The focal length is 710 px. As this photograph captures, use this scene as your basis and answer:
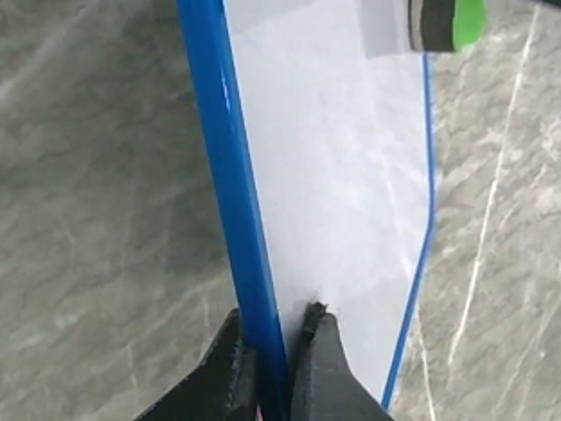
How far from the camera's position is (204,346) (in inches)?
11.13

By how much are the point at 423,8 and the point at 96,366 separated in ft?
0.586

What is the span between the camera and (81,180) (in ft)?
0.792

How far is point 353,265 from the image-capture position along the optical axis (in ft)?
0.553

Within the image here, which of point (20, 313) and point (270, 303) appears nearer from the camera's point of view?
point (270, 303)

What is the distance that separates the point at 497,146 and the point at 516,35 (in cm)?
5.5

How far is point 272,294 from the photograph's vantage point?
12.0 cm

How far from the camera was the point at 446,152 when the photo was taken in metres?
0.334

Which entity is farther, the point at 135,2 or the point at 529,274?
the point at 529,274

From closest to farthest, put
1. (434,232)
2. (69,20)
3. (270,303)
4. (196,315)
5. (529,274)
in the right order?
(270,303), (69,20), (196,315), (434,232), (529,274)

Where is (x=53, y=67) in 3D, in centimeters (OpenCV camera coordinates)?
(-7.2, -4.5, 22.9)

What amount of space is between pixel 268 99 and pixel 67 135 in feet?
0.437

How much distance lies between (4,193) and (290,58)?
13.4cm

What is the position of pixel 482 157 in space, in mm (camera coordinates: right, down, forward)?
(102, -26, 350)

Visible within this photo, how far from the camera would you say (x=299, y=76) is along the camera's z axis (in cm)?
13.7

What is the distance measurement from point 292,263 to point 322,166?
2.8 centimetres

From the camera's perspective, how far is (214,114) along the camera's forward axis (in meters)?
0.107

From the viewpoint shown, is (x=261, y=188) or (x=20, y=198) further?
(x=20, y=198)

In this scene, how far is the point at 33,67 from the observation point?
8.88 inches

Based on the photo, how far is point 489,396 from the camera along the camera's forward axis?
39.9 centimetres

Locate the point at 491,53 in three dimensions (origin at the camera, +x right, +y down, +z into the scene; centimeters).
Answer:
(10.2, -7.6, 33.7)

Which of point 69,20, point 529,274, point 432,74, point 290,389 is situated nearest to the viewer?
point 290,389

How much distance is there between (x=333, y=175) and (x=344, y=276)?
24 mm
